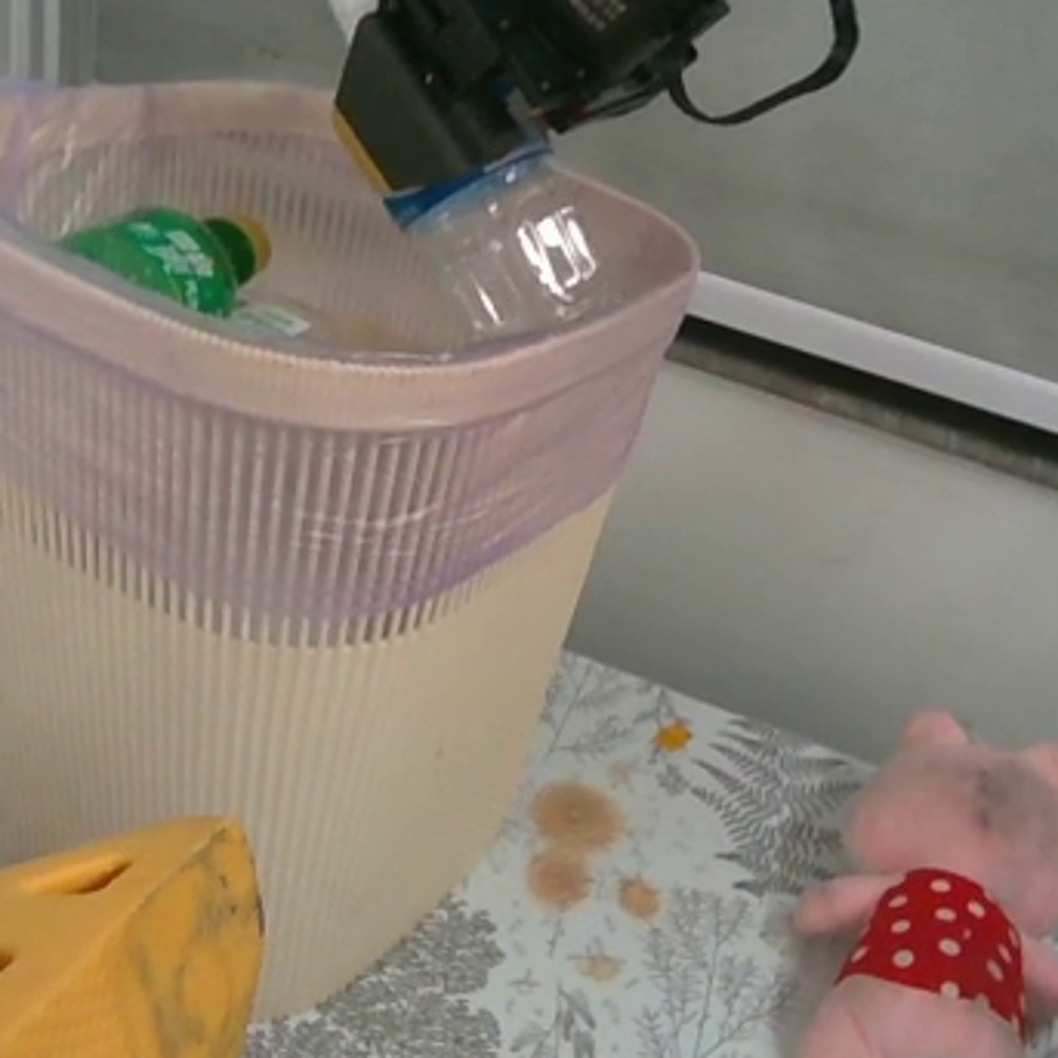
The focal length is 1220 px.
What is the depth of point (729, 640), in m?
0.853
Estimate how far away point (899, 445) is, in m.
0.760
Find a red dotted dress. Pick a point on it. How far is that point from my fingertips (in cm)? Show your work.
Where the fingertips would meet: pixel (689, 872), depth ≈ 9.3 cm
Red dotted dress: pixel (942, 945), depth ≈ 49.6 cm
Ahead = object depth - fingertip depth = 49.6 - 9.3 = 40.3 cm
Right of the fingertips ≈ 11.2 cm
Down from the fingertips ≈ 18.1 cm
Distance = √(ahead² + right² + down²) = √(40.3² + 11.2² + 18.1²) = 45.6 cm
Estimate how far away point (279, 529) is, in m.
0.349
